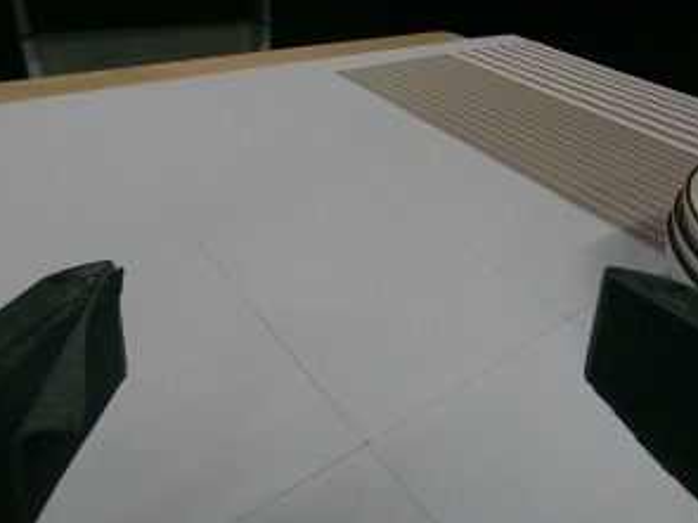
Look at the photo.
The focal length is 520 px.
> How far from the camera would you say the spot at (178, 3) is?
It's roughly 1.540 meters from the lens.
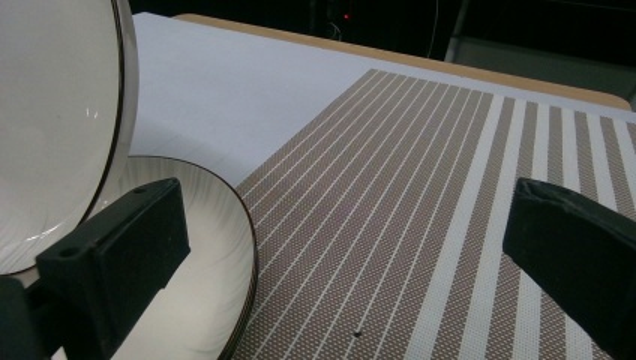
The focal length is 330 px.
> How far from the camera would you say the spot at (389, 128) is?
It's roughly 0.313 meters from the lens.
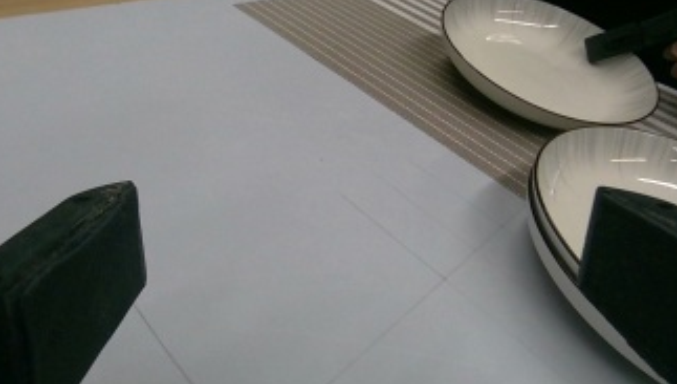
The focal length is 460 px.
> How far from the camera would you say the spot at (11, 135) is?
It's roughly 0.233 meters from the lens.
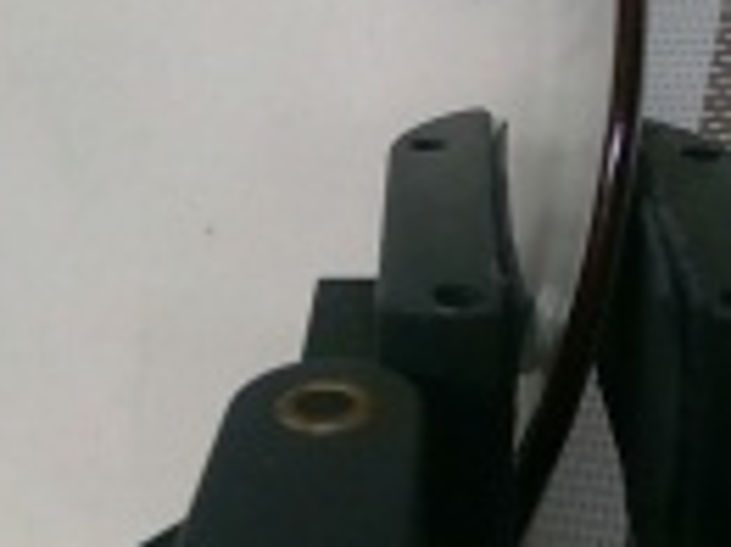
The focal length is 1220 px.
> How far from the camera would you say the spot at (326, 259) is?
It's roughly 0.143 meters from the lens.
